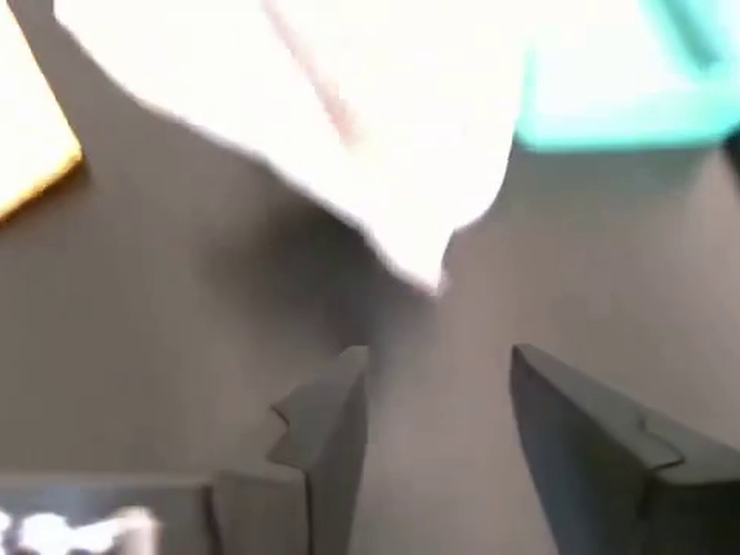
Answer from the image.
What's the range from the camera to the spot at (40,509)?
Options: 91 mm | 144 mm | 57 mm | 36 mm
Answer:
36 mm
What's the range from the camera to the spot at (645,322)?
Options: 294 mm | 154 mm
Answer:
294 mm
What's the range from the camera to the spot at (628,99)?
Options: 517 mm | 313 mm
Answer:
313 mm
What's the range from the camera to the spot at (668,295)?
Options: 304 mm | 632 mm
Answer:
304 mm
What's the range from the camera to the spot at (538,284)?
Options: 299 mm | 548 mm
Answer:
299 mm
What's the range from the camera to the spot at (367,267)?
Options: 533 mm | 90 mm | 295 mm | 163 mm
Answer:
295 mm
